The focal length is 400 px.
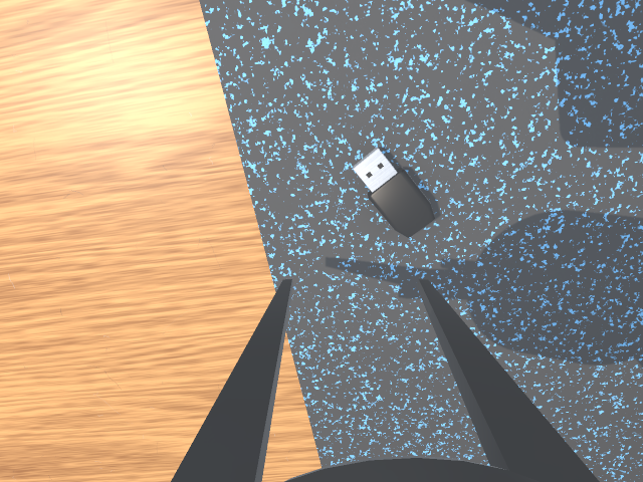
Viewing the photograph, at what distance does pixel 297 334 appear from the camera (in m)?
0.186

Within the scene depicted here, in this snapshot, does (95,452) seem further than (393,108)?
Yes

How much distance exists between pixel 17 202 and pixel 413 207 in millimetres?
165

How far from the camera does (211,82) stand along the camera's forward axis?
0.486ft

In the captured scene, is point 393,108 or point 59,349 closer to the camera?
point 393,108

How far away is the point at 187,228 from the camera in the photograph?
170 millimetres

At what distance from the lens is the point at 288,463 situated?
0.717ft

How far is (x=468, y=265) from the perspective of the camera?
169mm

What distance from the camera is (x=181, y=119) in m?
0.154

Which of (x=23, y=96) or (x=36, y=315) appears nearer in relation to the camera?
(x=23, y=96)

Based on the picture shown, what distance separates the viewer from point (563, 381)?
0.188 meters

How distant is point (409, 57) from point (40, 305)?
0.195m

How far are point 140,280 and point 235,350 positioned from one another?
0.055 m

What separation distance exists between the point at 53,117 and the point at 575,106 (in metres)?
0.196

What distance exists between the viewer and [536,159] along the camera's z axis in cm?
15.1

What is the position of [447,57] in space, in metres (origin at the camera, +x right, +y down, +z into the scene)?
(0.044, -0.064, 0.140)

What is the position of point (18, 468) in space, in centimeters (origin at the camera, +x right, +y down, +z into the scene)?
(-17.5, 13.1, 23.1)

